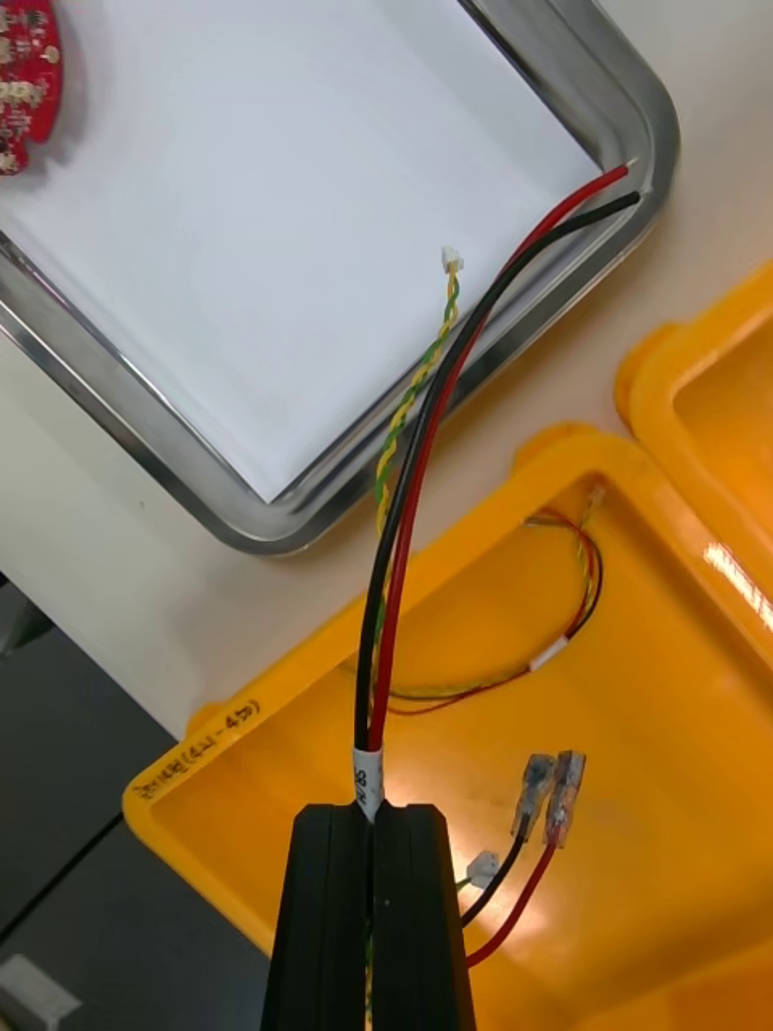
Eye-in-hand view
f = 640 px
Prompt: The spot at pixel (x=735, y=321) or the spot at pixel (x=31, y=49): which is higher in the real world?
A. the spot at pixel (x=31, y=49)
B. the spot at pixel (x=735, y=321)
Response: B.

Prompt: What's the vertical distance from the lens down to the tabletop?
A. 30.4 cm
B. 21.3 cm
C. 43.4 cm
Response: A.

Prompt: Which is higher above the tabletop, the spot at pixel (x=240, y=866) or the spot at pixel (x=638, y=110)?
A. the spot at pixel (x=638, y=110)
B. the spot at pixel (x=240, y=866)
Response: B.

